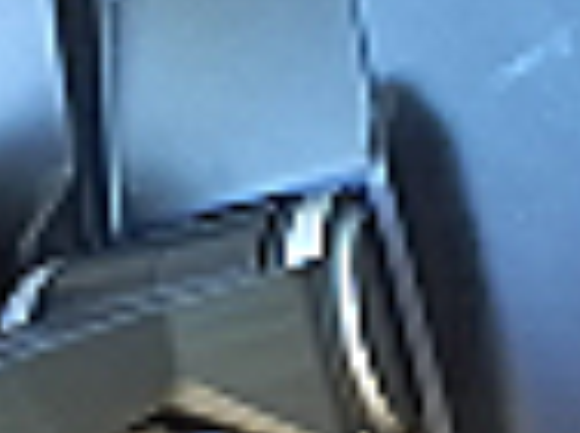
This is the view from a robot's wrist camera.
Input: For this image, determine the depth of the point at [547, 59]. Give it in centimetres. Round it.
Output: 40 centimetres
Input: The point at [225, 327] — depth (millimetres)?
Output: 304 millimetres
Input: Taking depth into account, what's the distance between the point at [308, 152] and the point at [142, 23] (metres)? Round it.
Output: 0.16 metres
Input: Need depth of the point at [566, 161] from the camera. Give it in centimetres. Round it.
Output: 39 centimetres
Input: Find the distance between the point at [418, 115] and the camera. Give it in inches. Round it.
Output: 16 inches
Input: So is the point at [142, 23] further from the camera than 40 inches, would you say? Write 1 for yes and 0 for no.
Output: 0
